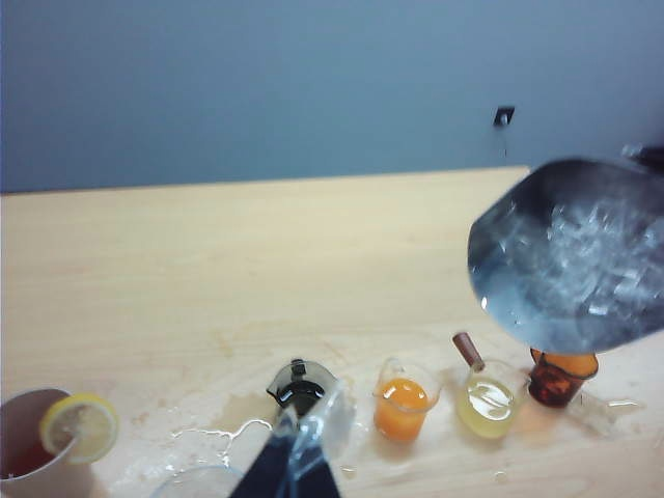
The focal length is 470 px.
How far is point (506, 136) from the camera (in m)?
2.307
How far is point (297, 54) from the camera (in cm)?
170.9
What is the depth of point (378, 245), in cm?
72.2
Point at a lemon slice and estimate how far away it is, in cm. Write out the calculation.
Location: (84, 415)
Edge pixels: (78, 393), (78, 463)
Apparent size = 463 - 393 = 70 px
True size ≈ 5.0 cm
Distance = focal length × true size / apparent size = 470 × 5.0 / 70 = 33.6 cm
